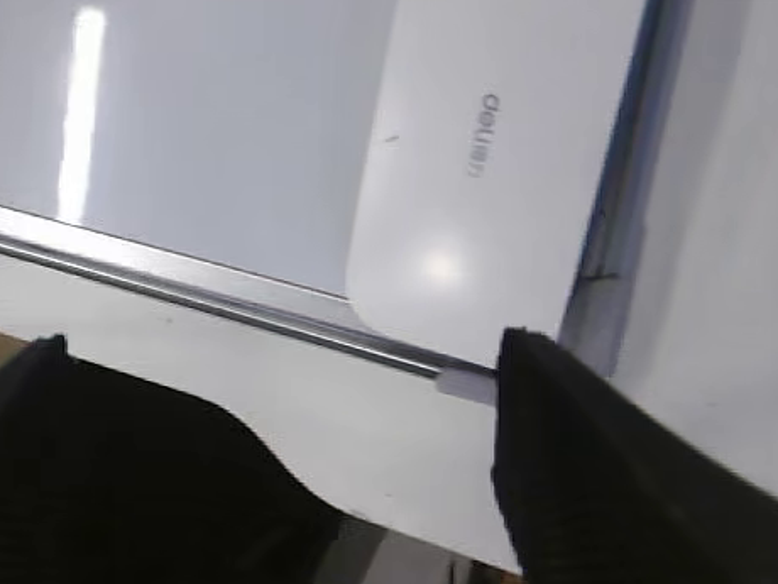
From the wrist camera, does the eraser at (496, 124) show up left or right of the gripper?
right
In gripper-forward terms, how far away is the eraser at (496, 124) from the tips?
about 112 millimetres
